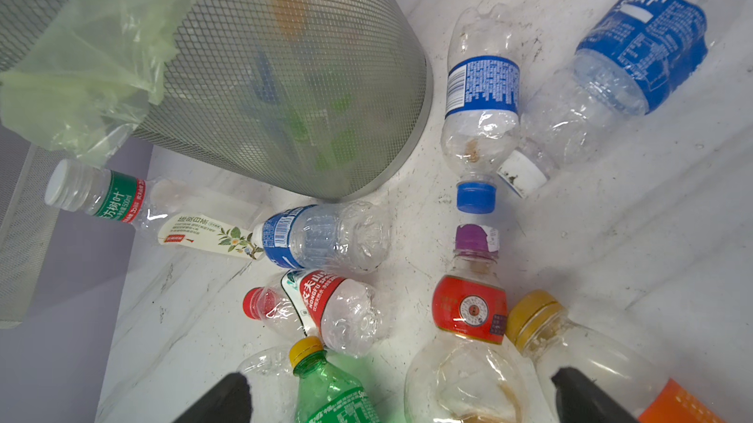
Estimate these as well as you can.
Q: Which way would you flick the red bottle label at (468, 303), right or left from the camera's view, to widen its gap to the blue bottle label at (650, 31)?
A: Left.
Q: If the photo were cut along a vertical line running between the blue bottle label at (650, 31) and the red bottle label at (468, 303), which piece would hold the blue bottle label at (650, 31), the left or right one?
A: Right.
